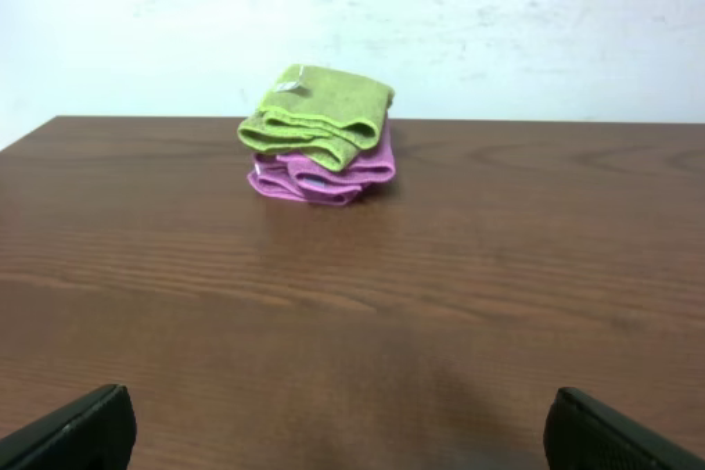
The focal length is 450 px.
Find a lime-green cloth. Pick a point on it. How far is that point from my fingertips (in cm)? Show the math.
Where the fingertips would meet: at (331, 410), depth ~ 9.5 cm
Lime-green cloth: at (322, 118), depth ~ 38.8 cm
Ahead = object depth - fingertip depth = 38.8 - 9.5 = 29.3 cm
Right of the fingertips ~ -1.1 cm
Down from the fingertips ~ -14.8 cm
Distance = sqrt(ahead**2 + right**2 + down**2) = sqrt(29.3**2 + (-1.1)**2 + (-14.8)**2) = 32.8 cm
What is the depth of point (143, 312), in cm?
33.8
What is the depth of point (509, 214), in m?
0.411
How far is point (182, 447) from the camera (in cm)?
25.2
